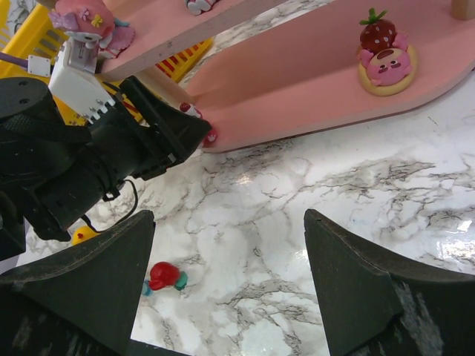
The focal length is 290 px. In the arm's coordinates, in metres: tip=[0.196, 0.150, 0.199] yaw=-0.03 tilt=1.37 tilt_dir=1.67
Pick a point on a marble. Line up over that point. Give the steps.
Marble: pixel (393, 178)
Where the gripper would land: (335, 268)
Error right in the image ≈ 0.072 m
Error up in the image ≈ 0.080 m
Image right, in the arm's axes = (cos(yaw), sin(yaw)) = (cos(-0.03), sin(-0.03)) = (1.000, -0.030)
Image up, in the arm's axes = (-sin(yaw), cos(yaw)) = (0.030, 1.000)
Move = error right · image right + error up · image up = 0.072 · (1.000, -0.030) + 0.080 · (0.030, 1.000) = (0.074, 0.078) m
New position = tip + move = (0.196, 0.150) + (0.074, 0.078) = (0.270, 0.228) m
Distance to move = √(0.074² + 0.078²) = 0.108 m
Lined up to begin with (within 0.02 m)? 0.108 ≥ 0.02, so no
